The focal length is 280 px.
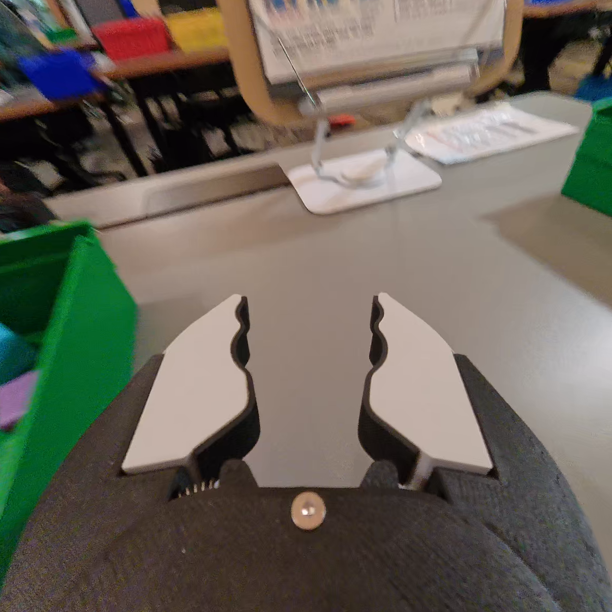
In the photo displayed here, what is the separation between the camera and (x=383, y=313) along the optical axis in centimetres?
10.9

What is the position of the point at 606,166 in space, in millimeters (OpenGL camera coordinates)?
(363, 167, -340)

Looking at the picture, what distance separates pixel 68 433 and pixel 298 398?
0.493 feet

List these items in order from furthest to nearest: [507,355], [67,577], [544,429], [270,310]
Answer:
[270,310]
[507,355]
[544,429]
[67,577]

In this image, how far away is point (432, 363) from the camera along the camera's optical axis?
8.5 centimetres

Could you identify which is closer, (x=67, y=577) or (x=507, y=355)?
(x=67, y=577)

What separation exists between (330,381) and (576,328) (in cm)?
23.1

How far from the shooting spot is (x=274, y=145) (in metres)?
2.688

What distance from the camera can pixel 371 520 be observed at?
0.047m

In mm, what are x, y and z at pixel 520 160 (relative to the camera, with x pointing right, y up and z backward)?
(367, 246, -483)

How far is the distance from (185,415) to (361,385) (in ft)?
0.630

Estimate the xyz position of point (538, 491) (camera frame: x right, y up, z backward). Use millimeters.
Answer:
(46, -37, -54)

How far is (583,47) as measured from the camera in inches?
148.29

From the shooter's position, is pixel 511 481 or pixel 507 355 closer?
pixel 511 481

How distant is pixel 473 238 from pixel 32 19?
502.0 centimetres

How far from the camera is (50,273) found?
290 mm

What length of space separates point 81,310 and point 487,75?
506mm

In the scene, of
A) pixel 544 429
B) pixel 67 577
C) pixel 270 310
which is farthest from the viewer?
pixel 270 310

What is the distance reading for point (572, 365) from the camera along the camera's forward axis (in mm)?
230

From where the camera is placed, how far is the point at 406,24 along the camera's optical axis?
1.031 feet

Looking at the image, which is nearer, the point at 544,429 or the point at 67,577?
the point at 67,577

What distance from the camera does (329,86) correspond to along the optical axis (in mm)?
319

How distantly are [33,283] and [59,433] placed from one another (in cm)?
21.1
